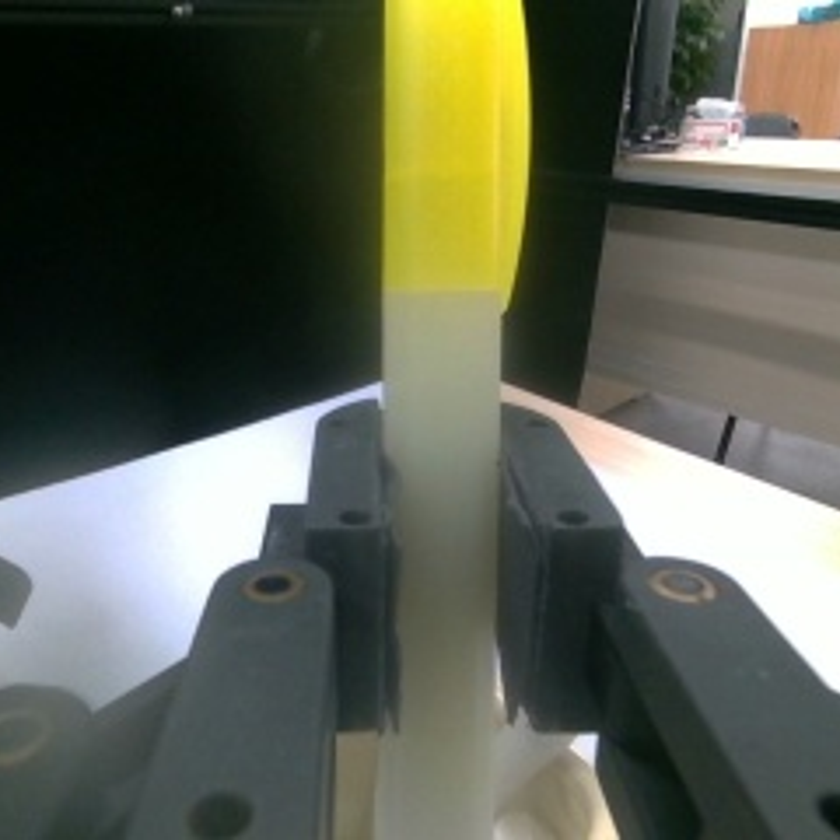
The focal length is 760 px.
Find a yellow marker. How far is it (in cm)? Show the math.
Position in the image: (432, 743)
Opposite edges: (388, 419), (500, 420)
Size in the image = √((500 − 388)² + (420 − 419)²) = 112 px
Real size ≈ 1.3 cm
Distance from the camera = focal length × real size / size in the image = 760 × 1.3 / 112 = 8.8 cm
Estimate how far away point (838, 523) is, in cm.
45.8
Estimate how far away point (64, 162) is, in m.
0.691
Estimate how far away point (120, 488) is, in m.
0.497
